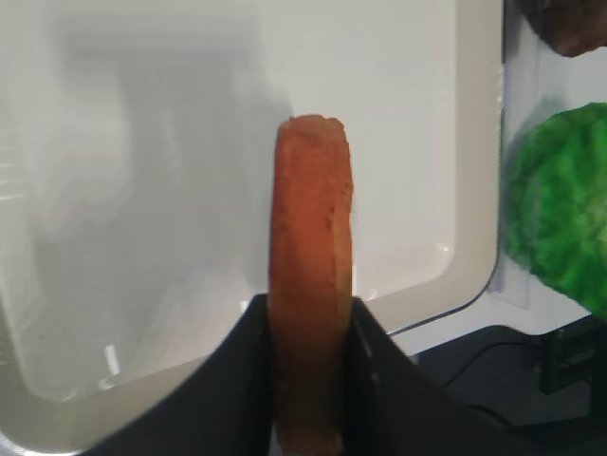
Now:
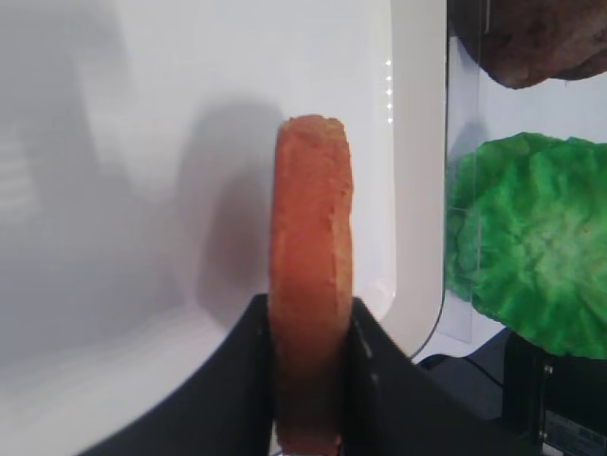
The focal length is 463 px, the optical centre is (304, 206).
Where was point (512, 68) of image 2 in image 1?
[566, 37]
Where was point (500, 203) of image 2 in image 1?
[562, 172]
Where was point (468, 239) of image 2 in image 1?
[528, 206]
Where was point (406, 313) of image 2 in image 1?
[460, 268]
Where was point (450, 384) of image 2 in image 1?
[520, 360]
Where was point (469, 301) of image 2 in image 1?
[528, 268]
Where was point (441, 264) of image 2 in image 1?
[494, 224]
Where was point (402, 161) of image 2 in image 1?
[460, 125]
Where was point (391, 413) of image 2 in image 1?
on the gripper
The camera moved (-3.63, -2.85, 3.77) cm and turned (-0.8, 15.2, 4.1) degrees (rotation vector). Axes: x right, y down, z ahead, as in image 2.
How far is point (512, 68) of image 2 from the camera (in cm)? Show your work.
In image 1: (566, 37)
Lens distortion: small
With the camera's turn undone = (566, 37) rotated by (0.8, -15.2, -4.1) degrees = (412, 34)
Parallax in x = 412 - 512 = -100 px
Pixels from centre = 412 - 304 = 108 px
Depth = (focal length * move right - pixels from centre * move ahead) / parallax = (463 * (-3.63) - 108 * 3.77) / (-100) = (-1680.69 - 407.16) / (-100) = -2087.85 / (-100) = 20.9 cm
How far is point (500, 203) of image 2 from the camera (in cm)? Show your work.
In image 1: (562, 172)
Lens distortion: small
With the camera's turn undone = (562, 172) rotated by (0.8, -15.2, -4.1) degrees = (416, 157)
Parallax in x = 416 - 500 = -84 px
Pixels from centre = 416 - 304 = 112 px
Depth = (focal length * move right - pixels from centre * move ahead) / parallax = (463 * (-3.63) - 112 * 3.77) / (-84) = (-1680.69 - 422.24) / (-84) = -2102.93 / (-84) = 25.0 cm
